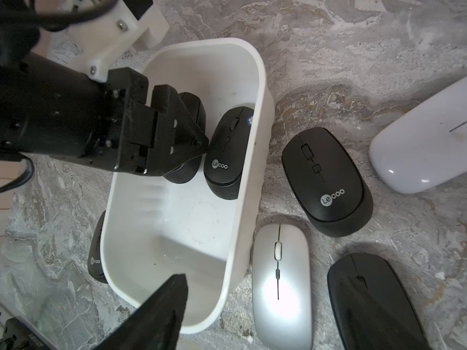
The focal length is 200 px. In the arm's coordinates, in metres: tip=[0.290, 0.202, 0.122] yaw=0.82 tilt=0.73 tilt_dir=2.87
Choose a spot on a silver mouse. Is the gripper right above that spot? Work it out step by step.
Silver mouse: pixel (278, 272)
Where the gripper would land: (302, 249)
Error right in the image ~ -0.021 m
Error up in the image ~ -0.020 m
Image right, in the arm's axes = (cos(yaw), sin(yaw)) = (cos(0.82), sin(0.82)) = (0.682, 0.731)
Image up, in the arm's axes = (-sin(yaw), cos(yaw)) = (-0.731, 0.682)
Move = error right * image right + error up * image up = -0.021 * (0.682, 0.731) + (-0.020) * (-0.731, 0.682) = (0.000, -0.029) m
Goal = tip + move = (0.290, 0.202) + (0.000, -0.029) = (0.290, 0.173) m
Length of the move = sqrt(0.000**2 + (-0.029)**2) = 0.029 m
Lined up (within 0.02 m)? 0.029 >= 0.02, so no
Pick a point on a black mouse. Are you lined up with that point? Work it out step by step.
Black mouse: pixel (183, 174)
Where the gripper would land: (302, 249)
Error right in the image ~ -0.135 m
Error up in the image ~ 0.070 m
Image right, in the arm's axes = (cos(yaw), sin(yaw)) = (cos(0.82), sin(0.82)) = (0.682, 0.731)
Image up, in the arm's axes = (-sin(yaw), cos(yaw)) = (-0.731, 0.682)
Move = error right * image right + error up * image up = -0.135 * (0.682, 0.731) + 0.070 * (-0.731, 0.682) = (-0.143, -0.051) m
Goal = tip + move = (0.290, 0.202) + (-0.143, -0.051) = (0.147, 0.151) m
Length of the move = sqrt((-0.143)**2 + (-0.051)**2) = 0.152 m
Lined up (within 0.02 m)? 0.152 >= 0.02, so no
